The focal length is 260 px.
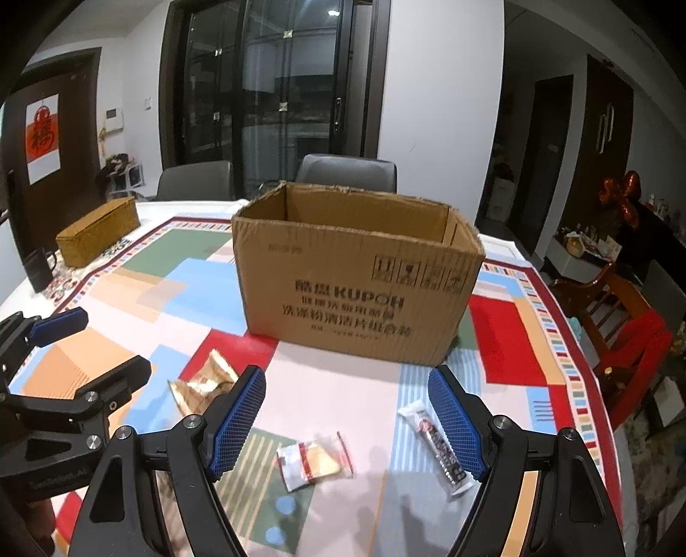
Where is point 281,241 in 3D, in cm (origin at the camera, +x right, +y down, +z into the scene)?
(-5.7, -4.7, 22.2)

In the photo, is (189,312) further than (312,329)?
Yes

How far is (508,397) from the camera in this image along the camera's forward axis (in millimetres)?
253

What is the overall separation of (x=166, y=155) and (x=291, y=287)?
79.10 inches

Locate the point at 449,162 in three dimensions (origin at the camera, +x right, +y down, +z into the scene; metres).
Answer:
(0.526, -0.683, 1.164)

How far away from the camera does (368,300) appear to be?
0.242 m

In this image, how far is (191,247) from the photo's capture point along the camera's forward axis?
49.0 centimetres

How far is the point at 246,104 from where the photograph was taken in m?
1.248

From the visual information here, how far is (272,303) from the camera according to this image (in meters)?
0.268

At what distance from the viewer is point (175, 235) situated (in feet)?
1.756

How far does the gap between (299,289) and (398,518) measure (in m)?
0.229

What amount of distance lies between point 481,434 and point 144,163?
2.408 meters

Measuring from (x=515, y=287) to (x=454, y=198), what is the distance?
0.997m

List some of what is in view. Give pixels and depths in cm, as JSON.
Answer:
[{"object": "long dark snack bar", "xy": [439, 446], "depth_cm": 19.8}, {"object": "open cardboard box", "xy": [355, 282], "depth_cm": 23.3}, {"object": "yellow biscuit", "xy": [315, 464], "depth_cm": 18.8}]

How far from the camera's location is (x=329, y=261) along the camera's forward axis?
0.225 m

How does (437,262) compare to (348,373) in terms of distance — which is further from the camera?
(348,373)

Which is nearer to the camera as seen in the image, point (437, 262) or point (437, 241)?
point (437, 262)

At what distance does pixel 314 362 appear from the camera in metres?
0.287
